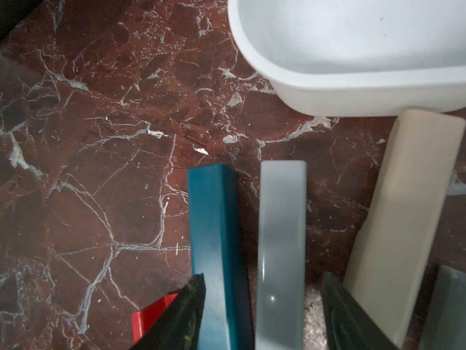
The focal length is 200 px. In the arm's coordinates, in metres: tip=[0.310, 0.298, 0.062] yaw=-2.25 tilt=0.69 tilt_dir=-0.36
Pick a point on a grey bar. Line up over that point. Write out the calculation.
Grey bar: pixel (282, 236)
Where the gripper would land: (269, 275)
Offset right in the image ≈ 0.007 m
Offset up in the image ≈ 0.020 m
Image right, in the arm's axes = (cos(yaw), sin(yaw)) = (cos(-2.25), sin(-2.25)) = (-0.628, -0.778)
Image up, in the arm's axes = (-sin(yaw), cos(yaw)) = (0.778, -0.628)
Move = offset right × image right + offset up × image up = 0.007 × (-0.628, -0.778) + 0.020 × (0.778, -0.628) = (0.011, -0.018) m
Target = tip + move = (0.310, 0.298) + (0.011, -0.018) = (0.321, 0.280) m
Length of the move = √(0.011² + (-0.018)²) = 0.021 m
Lined up before the move (within 0.02 m)? 0.021 ≥ 0.02, so no
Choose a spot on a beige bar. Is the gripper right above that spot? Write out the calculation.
Beige bar: pixel (411, 212)
Where the gripper would land: (269, 275)
Offset right in the image ≈ 0.070 m
Offset up in the image ≈ 0.032 m
Image right, in the arm's axes = (cos(yaw), sin(yaw)) = (cos(-2.25), sin(-2.25)) = (-0.628, -0.778)
Image up, in the arm's axes = (-sin(yaw), cos(yaw)) = (0.778, -0.628)
Move = offset right × image right + offset up × image up = 0.070 × (-0.628, -0.778) + 0.032 × (0.778, -0.628) = (-0.019, -0.075) m
Target = tip + move = (0.310, 0.298) + (-0.019, -0.075) = (0.291, 0.223) m
Length of the move = √((-0.019)² + (-0.075)²) = 0.077 m
Lined up (within 0.02 m)? 0.077 ≥ 0.02, so no
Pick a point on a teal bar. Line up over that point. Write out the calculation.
Teal bar: pixel (213, 227)
Where the gripper would land: (269, 275)
Offset right in the image ≈ -0.037 m
Offset up in the image ≈ 0.024 m
Image right, in the arm's axes = (cos(yaw), sin(yaw)) = (cos(-2.25), sin(-2.25)) = (-0.628, -0.778)
Image up, in the arm's axes = (-sin(yaw), cos(yaw)) = (0.778, -0.628)
Move = offset right × image right + offset up × image up = -0.037 × (-0.628, -0.778) + 0.024 × (0.778, -0.628) = (0.042, 0.014) m
Target = tip + move = (0.310, 0.298) + (0.042, 0.014) = (0.352, 0.312) m
Length of the move = √(0.042² + 0.014²) = 0.044 m
Lined up before the move (within 0.02 m)? 0.044 ≥ 0.02, so no
